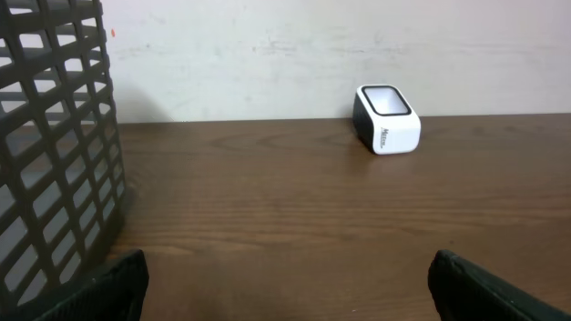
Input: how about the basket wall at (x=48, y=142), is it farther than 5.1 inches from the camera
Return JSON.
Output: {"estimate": true}
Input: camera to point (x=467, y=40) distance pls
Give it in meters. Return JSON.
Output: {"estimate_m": 0.594}
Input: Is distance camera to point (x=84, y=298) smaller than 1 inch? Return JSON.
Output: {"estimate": false}
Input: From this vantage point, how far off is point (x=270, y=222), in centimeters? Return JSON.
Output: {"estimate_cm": 35.5}
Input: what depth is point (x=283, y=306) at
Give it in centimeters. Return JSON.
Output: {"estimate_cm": 26.3}
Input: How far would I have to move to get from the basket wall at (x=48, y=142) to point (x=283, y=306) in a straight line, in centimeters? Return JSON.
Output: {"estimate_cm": 22.0}
